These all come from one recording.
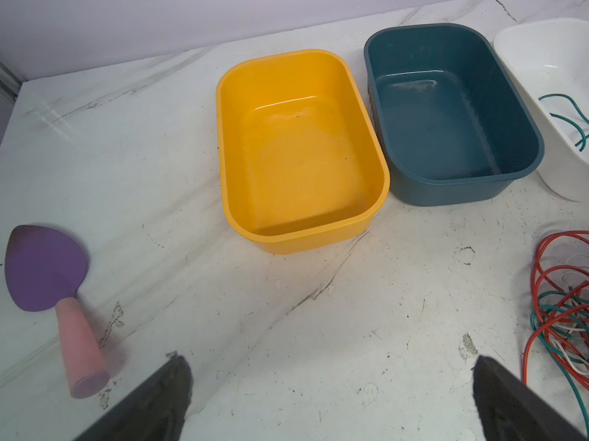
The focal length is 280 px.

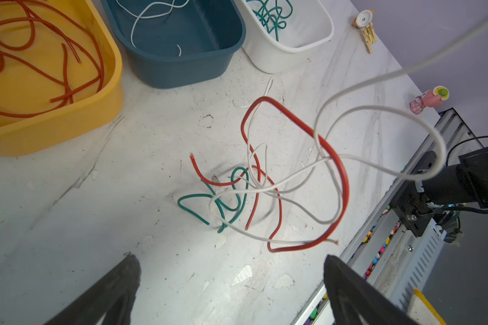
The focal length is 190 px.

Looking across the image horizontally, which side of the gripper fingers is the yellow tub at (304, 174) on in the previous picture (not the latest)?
Left.
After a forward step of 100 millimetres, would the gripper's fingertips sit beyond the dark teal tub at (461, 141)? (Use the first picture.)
No.
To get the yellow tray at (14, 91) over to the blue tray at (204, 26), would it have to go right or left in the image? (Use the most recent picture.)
Right.
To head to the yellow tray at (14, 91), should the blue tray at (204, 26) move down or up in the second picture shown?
Down.
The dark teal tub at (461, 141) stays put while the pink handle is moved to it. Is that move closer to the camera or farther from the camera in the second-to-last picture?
Farther.
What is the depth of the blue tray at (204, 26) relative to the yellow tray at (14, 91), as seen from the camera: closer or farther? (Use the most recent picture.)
Farther.
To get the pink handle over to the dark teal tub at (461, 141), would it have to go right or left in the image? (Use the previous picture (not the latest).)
Right.
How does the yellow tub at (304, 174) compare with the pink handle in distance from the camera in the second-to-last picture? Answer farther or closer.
Farther.
